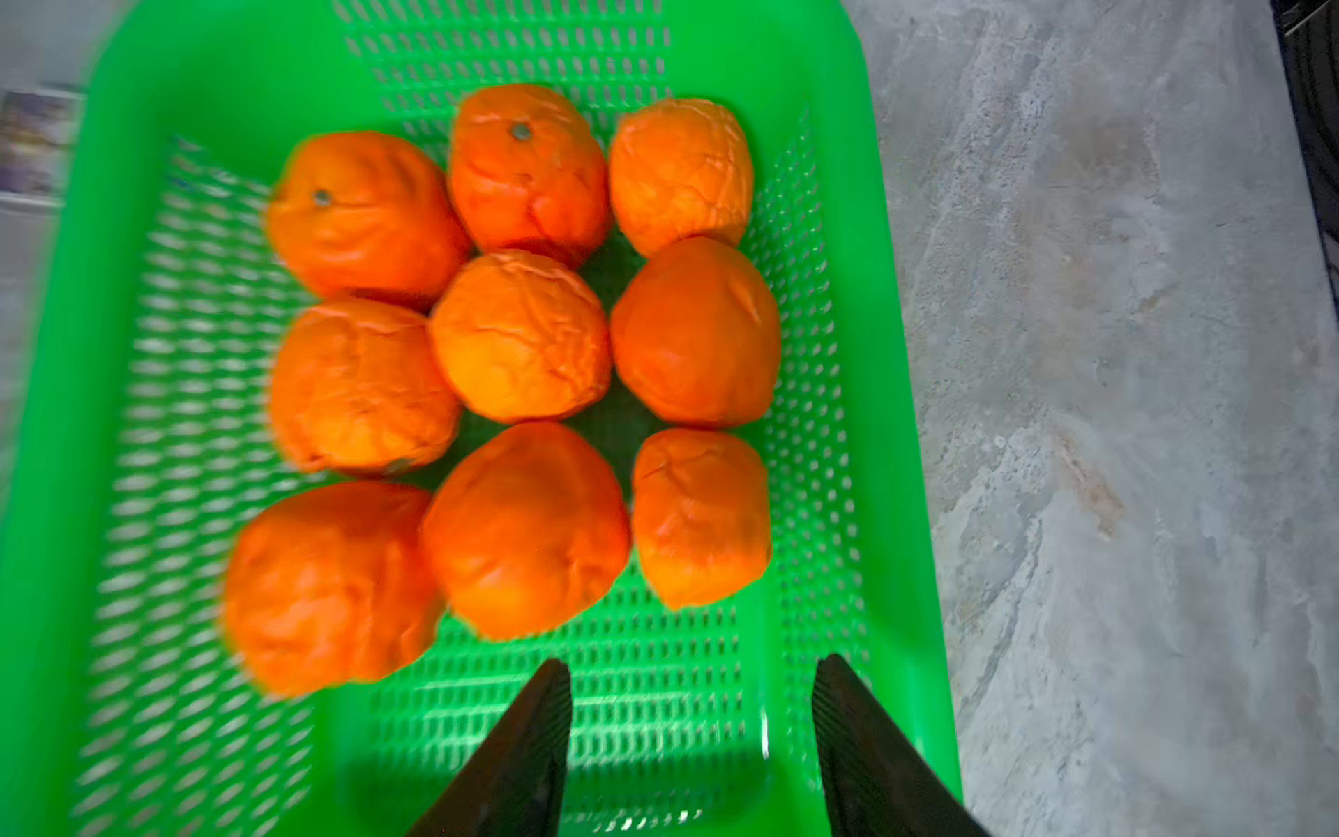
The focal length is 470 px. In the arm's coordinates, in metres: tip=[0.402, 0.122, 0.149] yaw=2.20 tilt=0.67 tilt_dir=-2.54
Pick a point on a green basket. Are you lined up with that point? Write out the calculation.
Green basket: pixel (146, 742)
Spot straight below the gripper: (680, 613)
Offset right in the picture: about -0.178 m
Offset up in the picture: about -0.040 m
Picture right, in the arm's axes = (cos(yaw), sin(yaw)) = (cos(2.20), sin(2.20)) = (-0.589, 0.808)
Picture up, in the arm's axes = (-sin(yaw), cos(yaw)) = (-0.808, -0.589)
Move = offset right * picture right + offset up * picture up = -0.178 * (-0.589, 0.808) + (-0.040) * (-0.808, -0.589) = (0.137, -0.120) m
Goal = tip + move = (0.402, 0.122) + (0.137, -0.120) = (0.539, 0.002) m
Distance to move = sqrt(0.137^2 + (-0.120)^2) = 0.182 m
Lined up (within 0.02 m)? 0.182 >= 0.02, so no
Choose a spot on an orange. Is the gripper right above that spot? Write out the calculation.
Orange: pixel (527, 536)
Spot straight below the gripper: (680, 613)
Offset right in the picture: about -0.053 m
Offset up in the picture: about 0.024 m
Picture right, in the arm's axes = (cos(yaw), sin(yaw)) = (cos(2.20), sin(2.20)) = (-0.589, 0.808)
Picture up, in the arm's axes = (-sin(yaw), cos(yaw)) = (-0.808, -0.589)
Move = offset right * picture right + offset up * picture up = -0.053 * (-0.589, 0.808) + 0.024 * (-0.808, -0.589) = (0.012, -0.057) m
Goal = tip + move = (0.402, 0.122) + (0.012, -0.057) = (0.414, 0.065) m
Distance to move = sqrt(0.012^2 + (-0.057)^2) = 0.058 m
Lined up (within 0.02 m)? 0.058 >= 0.02, so no
